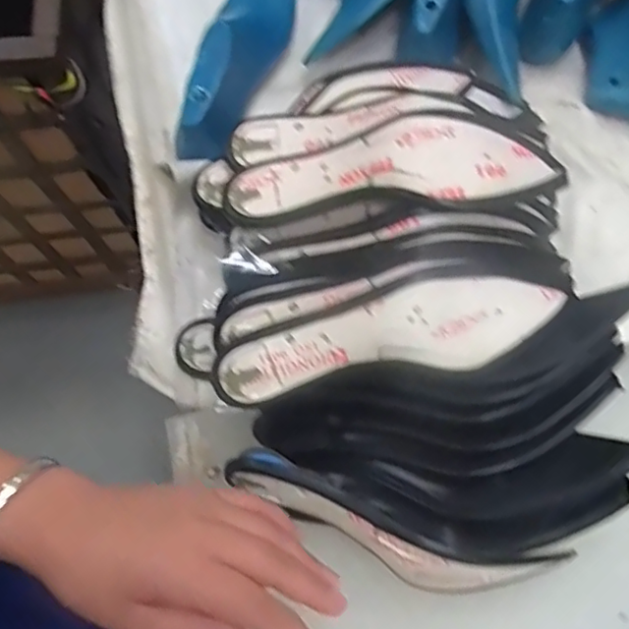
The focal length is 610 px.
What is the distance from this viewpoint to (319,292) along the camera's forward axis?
1.318 feet

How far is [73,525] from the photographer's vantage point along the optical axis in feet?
1.047

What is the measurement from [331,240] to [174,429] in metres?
0.194

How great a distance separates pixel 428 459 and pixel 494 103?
0.327 m

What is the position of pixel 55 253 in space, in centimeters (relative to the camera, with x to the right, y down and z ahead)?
(-46.1, -10.9, 109.4)

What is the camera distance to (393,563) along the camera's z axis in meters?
0.404

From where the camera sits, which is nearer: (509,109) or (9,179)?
(509,109)

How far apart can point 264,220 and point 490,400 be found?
0.202 m

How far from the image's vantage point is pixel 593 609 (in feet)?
1.426

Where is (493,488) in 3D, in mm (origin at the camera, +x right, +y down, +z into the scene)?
(119, 115, 406)

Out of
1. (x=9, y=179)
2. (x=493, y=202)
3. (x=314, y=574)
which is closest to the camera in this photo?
(x=314, y=574)

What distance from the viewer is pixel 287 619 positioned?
0.317 m

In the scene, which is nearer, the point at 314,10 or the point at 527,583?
the point at 527,583

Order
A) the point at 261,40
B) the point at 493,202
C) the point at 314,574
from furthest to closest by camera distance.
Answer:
the point at 261,40 → the point at 493,202 → the point at 314,574

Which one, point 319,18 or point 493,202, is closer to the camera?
point 493,202

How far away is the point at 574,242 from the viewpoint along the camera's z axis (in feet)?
1.741

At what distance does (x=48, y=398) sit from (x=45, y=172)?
2.657 ft

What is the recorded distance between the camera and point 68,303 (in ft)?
4.734

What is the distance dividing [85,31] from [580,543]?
76.8 cm

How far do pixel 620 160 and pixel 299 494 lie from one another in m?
0.410

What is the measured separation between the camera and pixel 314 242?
1.434 feet

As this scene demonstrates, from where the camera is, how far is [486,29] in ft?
1.793

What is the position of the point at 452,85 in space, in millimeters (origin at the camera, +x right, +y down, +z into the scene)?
(115, -191, 513)
